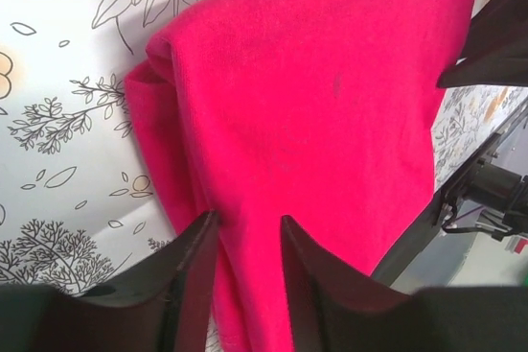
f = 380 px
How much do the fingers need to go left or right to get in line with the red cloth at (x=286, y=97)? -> 0.7 inches right
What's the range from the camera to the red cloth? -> ~6.3 inches
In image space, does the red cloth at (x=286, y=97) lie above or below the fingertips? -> above
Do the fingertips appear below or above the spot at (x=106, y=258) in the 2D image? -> above
